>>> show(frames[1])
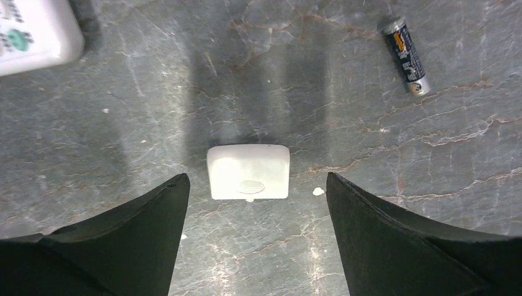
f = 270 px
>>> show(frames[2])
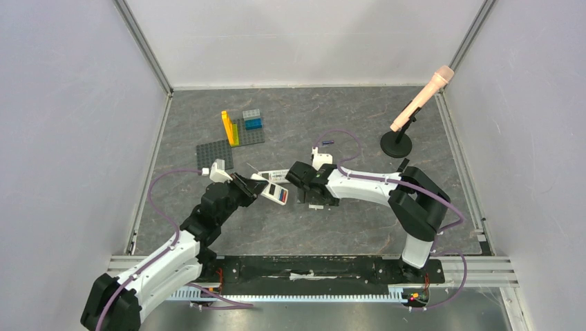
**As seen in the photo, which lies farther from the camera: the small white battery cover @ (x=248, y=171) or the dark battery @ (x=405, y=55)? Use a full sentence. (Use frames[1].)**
Between the small white battery cover @ (x=248, y=171) and the dark battery @ (x=405, y=55), the one lying at greater depth is the small white battery cover.

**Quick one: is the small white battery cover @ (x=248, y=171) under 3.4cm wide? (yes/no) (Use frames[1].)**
no

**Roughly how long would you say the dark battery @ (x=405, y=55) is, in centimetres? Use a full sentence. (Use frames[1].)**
The object referred to as the dark battery @ (x=405, y=55) is roughly 4.3cm long.

